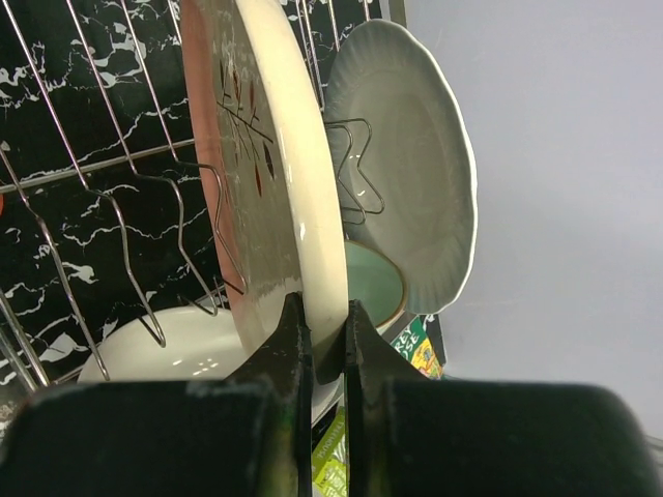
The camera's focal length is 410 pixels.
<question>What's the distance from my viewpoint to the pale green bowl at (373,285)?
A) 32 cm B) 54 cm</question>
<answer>A) 32 cm</answer>
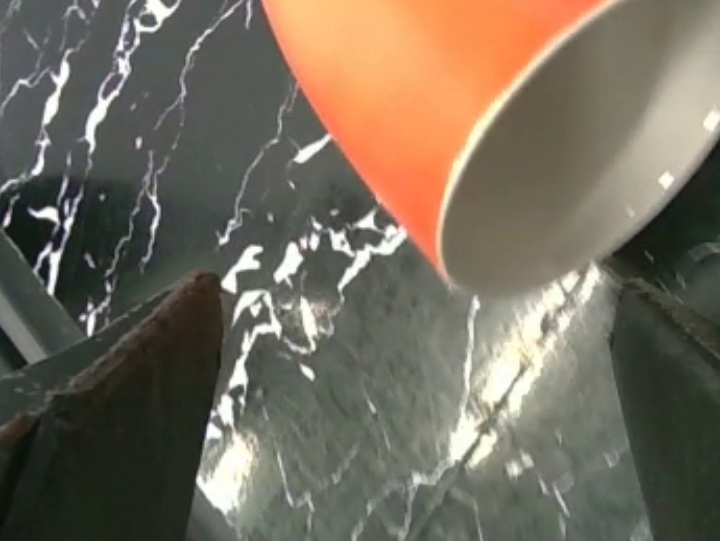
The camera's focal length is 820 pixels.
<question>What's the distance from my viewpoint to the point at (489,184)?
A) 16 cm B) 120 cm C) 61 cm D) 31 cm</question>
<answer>A) 16 cm</answer>
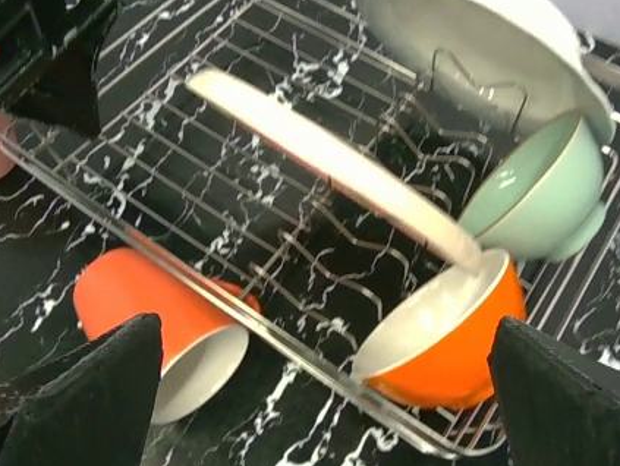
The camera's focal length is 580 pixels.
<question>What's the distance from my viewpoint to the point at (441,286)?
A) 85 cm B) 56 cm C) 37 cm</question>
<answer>C) 37 cm</answer>
